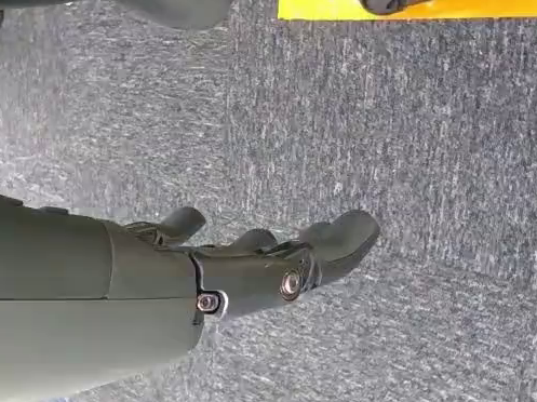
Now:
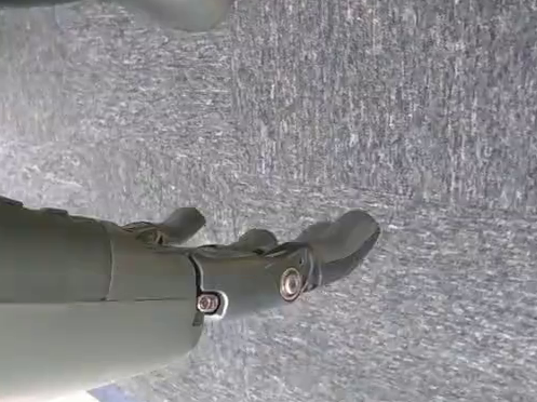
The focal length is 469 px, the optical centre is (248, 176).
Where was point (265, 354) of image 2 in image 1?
[231, 391]
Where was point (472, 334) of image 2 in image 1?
[438, 392]
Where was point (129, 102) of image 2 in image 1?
[122, 124]
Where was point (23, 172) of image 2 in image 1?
[8, 180]
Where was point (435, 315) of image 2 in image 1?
[404, 369]
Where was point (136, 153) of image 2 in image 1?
[124, 176]
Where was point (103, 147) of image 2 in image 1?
[91, 165]
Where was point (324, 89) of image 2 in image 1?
[314, 135]
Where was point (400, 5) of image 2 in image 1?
[393, 65]
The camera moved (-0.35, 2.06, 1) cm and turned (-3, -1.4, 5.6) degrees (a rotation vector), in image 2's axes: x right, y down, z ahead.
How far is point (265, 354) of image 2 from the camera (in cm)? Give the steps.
Same point in image 1: (231, 391)
Lens distortion: small
Without the rotation = (231, 391) rotated by (3, 1.4, -5.6) degrees = (262, 362)
Parallax in y = 362 − 354 = 8 px, too small to triangulate
Depth ≈ 91.3 cm
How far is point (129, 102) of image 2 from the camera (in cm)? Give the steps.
Same point in image 1: (122, 124)
Lens distortion: small
Without the rotation = (122, 124) rotated by (3, 1.4, -5.6) degrees = (128, 111)
Parallax in y = 111 − 102 = 9 px, too small to triangulate
Depth ≈ 98.7 cm
